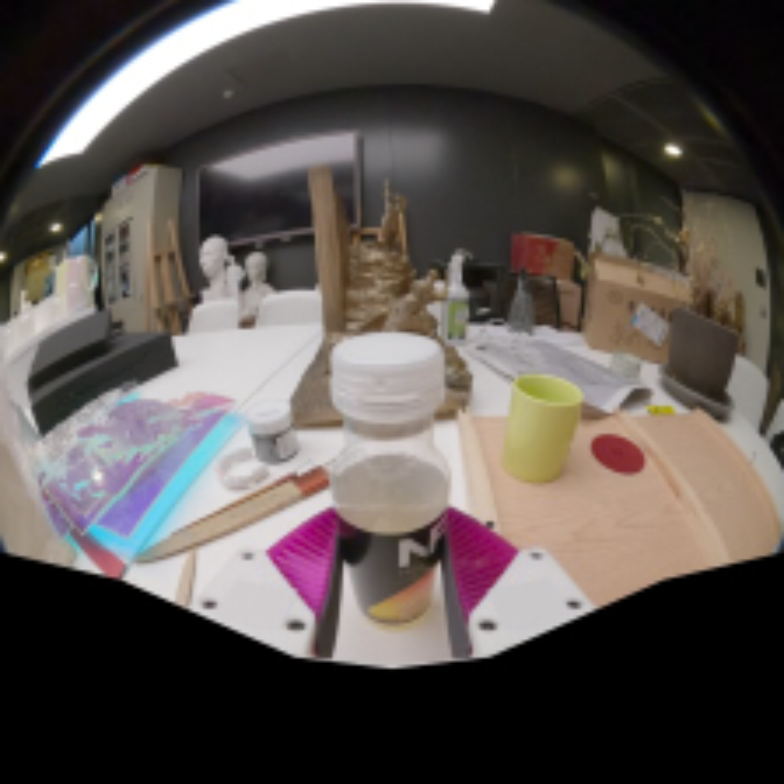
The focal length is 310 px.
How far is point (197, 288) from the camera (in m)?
2.338
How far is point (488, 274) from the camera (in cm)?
217.5
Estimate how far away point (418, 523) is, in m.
0.102
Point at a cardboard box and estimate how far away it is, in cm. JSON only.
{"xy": [617, 288], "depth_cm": 65.9}
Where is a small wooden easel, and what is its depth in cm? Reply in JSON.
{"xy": [169, 295], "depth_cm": 200.1}
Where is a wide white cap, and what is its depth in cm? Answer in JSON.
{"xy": [383, 376], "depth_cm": 8.3}
